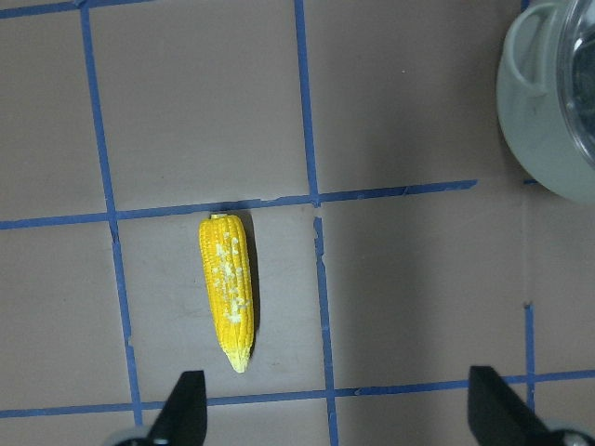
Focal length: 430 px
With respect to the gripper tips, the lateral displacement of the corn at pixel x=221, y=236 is 10 cm left.
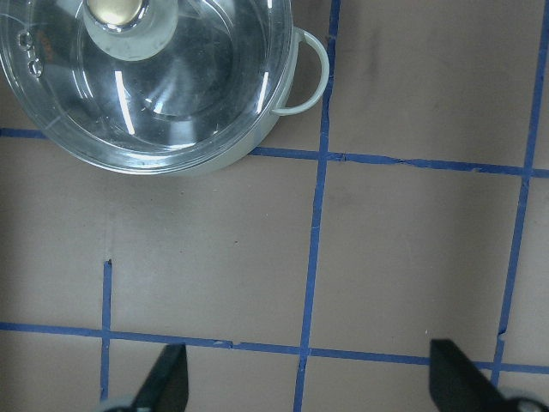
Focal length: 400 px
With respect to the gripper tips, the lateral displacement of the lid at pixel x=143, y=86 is 14 cm left.
